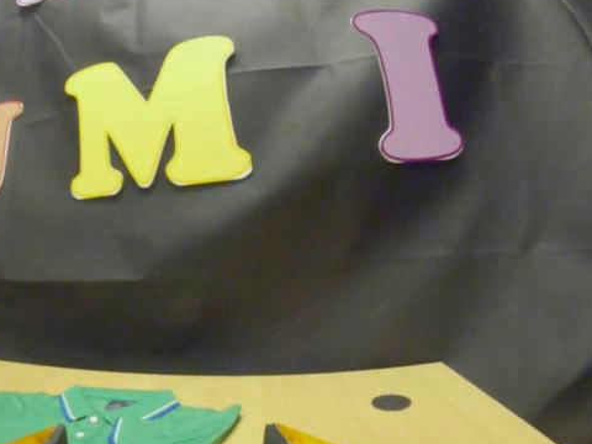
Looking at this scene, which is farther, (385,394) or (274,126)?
(274,126)

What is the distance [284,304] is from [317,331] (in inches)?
3.07

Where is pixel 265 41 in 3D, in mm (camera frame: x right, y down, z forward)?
(-29, -373, 657)

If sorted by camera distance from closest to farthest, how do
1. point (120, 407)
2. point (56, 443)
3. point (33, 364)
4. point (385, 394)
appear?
point (56, 443), point (120, 407), point (385, 394), point (33, 364)

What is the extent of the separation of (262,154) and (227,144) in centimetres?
6.1

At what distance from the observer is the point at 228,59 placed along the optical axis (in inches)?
25.76

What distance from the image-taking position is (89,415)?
14.86 inches

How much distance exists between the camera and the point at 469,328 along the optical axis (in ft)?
2.012

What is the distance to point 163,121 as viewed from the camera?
64.7cm

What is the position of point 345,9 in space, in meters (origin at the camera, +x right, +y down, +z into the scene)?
(0.132, -0.454, 0.653)

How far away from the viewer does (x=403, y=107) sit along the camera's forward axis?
0.623 metres

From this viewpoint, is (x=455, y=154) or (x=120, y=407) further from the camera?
(x=455, y=154)

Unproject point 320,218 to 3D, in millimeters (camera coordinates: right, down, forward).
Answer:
(39, -6, 636)

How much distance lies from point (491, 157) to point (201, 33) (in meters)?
0.571

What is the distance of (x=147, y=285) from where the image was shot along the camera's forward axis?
2.068 feet

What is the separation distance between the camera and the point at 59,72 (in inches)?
26.74

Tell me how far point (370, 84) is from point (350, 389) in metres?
0.537

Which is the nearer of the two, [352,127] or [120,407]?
[120,407]

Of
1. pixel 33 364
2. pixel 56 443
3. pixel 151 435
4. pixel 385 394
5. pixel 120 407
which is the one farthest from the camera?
pixel 33 364

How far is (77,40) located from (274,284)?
2.333 ft

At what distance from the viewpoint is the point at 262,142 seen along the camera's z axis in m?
0.639

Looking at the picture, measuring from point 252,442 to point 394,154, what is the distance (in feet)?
1.660

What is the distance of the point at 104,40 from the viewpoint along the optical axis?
67.5 centimetres
